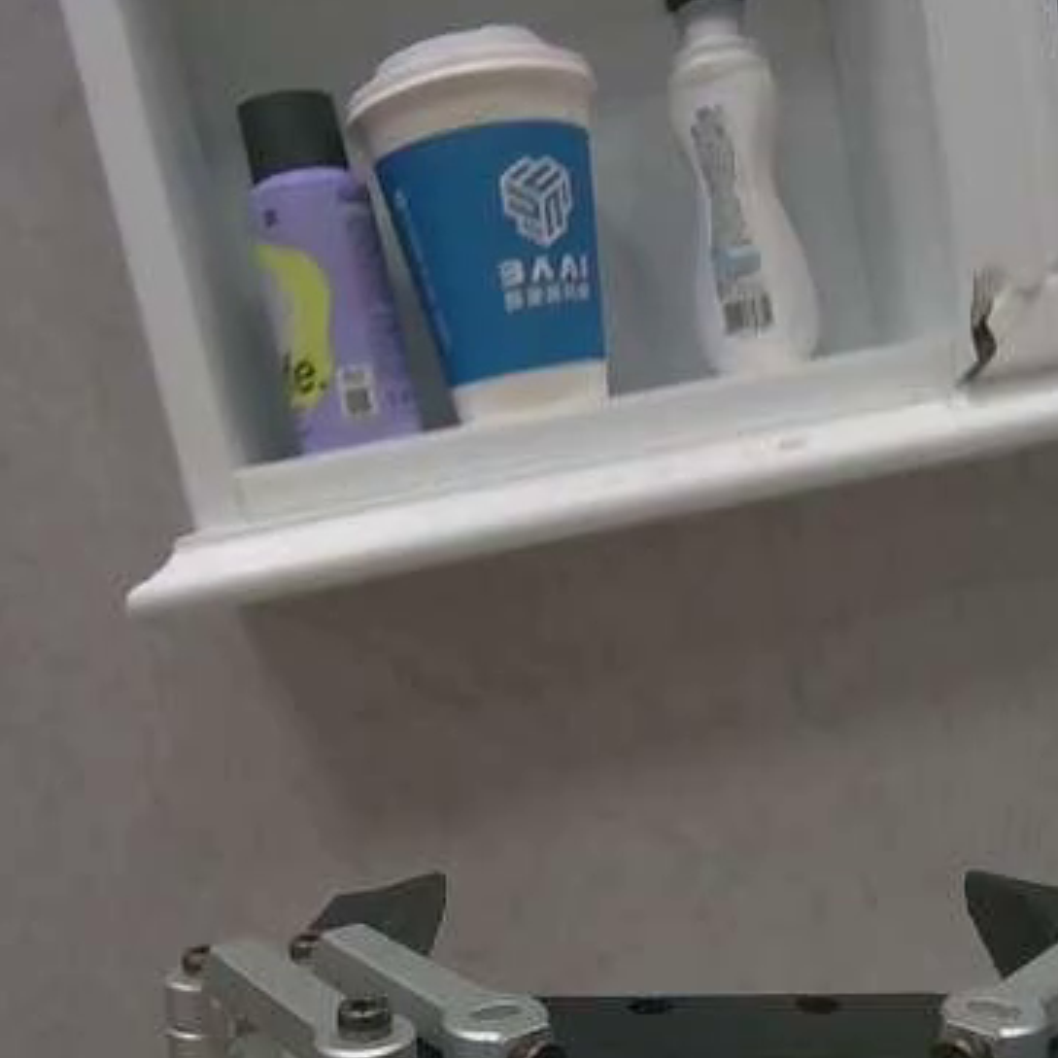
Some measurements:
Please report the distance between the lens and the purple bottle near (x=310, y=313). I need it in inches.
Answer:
16 inches.
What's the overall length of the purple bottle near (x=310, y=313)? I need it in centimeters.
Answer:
12 centimeters.
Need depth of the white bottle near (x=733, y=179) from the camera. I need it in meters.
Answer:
0.43 meters.
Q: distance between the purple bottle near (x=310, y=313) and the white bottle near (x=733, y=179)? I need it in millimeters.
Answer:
163 millimeters.
